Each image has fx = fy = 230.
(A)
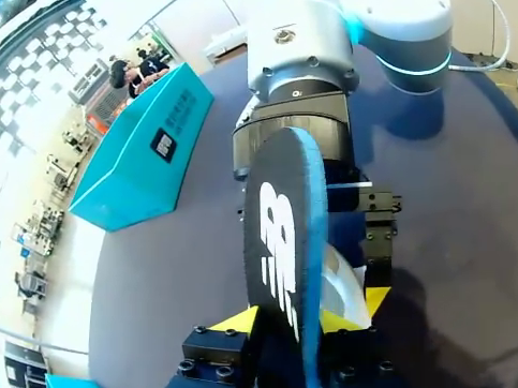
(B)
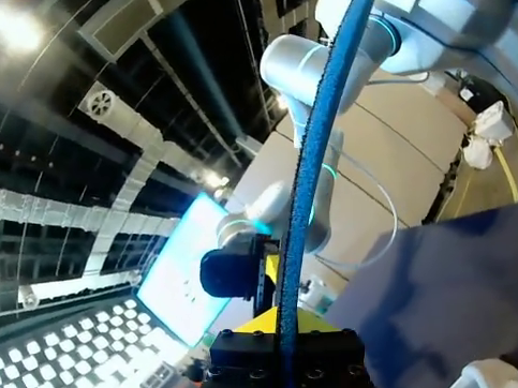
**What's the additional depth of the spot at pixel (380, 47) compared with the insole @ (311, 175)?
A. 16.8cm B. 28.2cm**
B. 28.2cm

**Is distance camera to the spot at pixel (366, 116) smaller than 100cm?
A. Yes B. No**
B. No

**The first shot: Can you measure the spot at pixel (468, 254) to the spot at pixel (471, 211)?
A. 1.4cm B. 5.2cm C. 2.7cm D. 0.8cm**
B. 5.2cm

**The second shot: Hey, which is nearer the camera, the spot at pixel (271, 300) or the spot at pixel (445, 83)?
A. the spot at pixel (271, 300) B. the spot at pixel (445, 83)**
A. the spot at pixel (271, 300)

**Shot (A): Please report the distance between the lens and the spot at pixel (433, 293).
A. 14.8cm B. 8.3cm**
A. 14.8cm

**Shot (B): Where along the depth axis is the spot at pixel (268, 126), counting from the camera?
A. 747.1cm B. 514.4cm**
A. 747.1cm

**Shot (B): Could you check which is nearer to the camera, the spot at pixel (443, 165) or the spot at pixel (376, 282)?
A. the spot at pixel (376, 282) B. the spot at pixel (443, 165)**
A. the spot at pixel (376, 282)

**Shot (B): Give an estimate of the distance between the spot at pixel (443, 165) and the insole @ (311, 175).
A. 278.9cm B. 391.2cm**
A. 278.9cm

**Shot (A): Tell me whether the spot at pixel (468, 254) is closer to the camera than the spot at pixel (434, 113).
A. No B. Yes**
B. Yes

